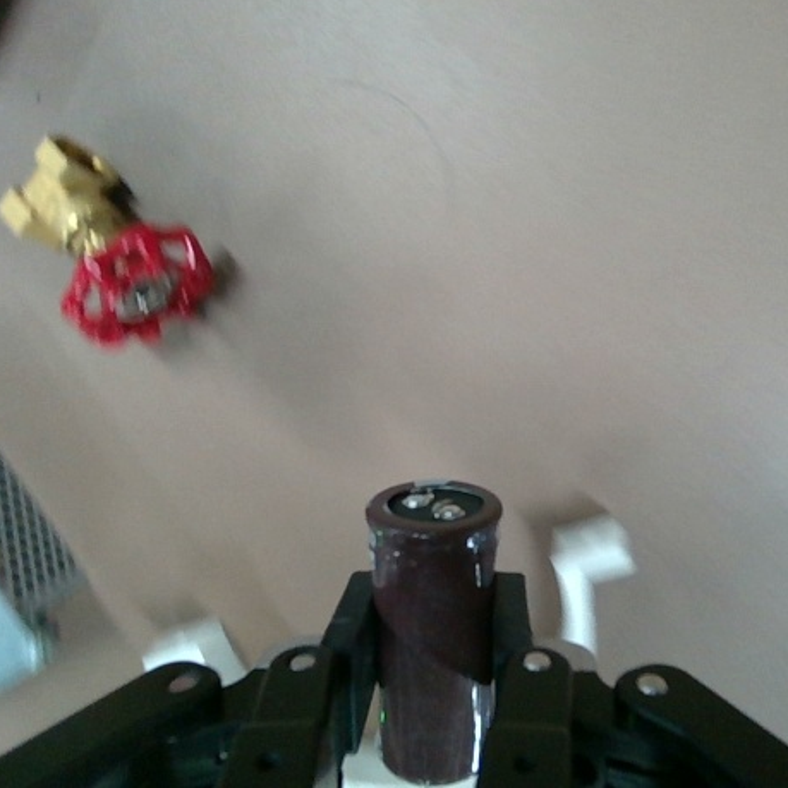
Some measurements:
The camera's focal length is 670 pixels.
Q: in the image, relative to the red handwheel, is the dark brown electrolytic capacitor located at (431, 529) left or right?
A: right
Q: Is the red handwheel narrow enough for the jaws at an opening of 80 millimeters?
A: yes
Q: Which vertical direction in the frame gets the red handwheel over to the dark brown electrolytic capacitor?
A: down
